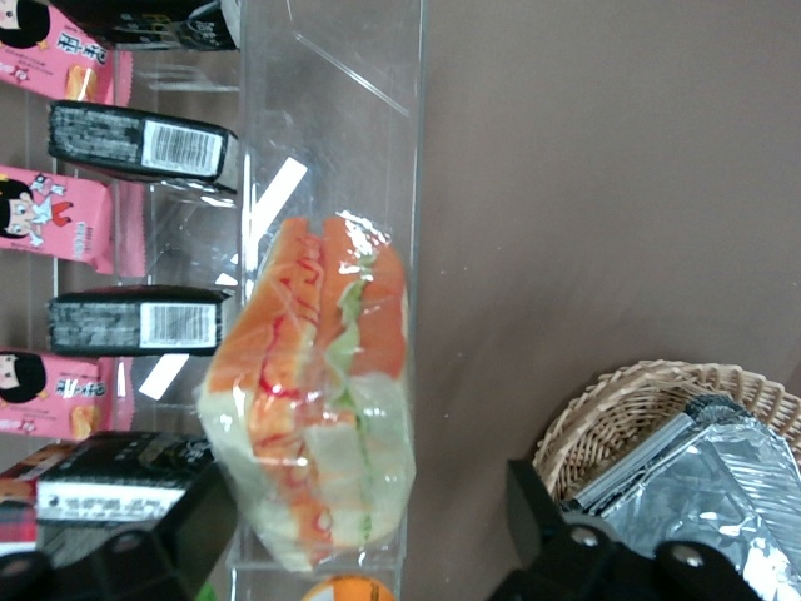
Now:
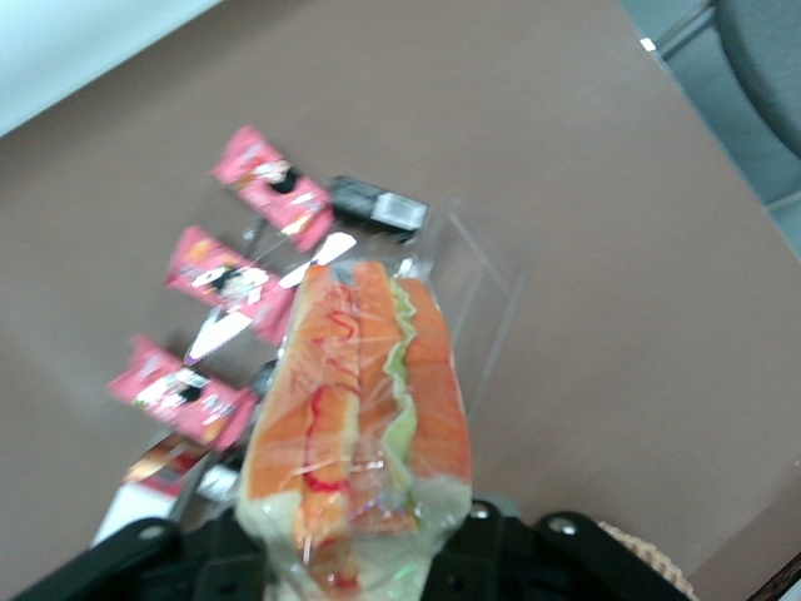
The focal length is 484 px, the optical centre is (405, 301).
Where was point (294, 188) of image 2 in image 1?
[46, 29]
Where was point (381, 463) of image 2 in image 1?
moved
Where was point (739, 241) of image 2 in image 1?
out of view
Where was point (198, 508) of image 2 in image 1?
hidden
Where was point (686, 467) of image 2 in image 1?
[748, 254]
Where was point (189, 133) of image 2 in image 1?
out of view
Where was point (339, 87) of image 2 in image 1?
out of view
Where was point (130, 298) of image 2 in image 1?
out of view
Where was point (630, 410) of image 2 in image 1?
[654, 204]
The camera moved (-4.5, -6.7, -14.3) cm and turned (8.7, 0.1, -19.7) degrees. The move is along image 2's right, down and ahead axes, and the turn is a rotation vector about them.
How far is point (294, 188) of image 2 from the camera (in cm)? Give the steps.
Same point in image 1: (46, 29)
Lens distortion: small
With the camera's turn undone = (46, 29) rotated by (-8.7, -0.1, 19.7) degrees = (166, 24)
Parallax in y = 24 - 188 = -164 px
Pixels from centre = 24 - 301 = -277 px
Depth = (focal length · move down - pixels from centre · move ahead) / parallax = (484 · (-6.7) - (-277) · (-14.3)) / (-164) = (-3242.8 - 3961.1) / (-164) = -7203.9 / (-164) = 43.9 cm
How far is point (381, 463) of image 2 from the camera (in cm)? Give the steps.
Same point in image 1: it moved, so can't triangulate
Depth ≈ 10.5 cm
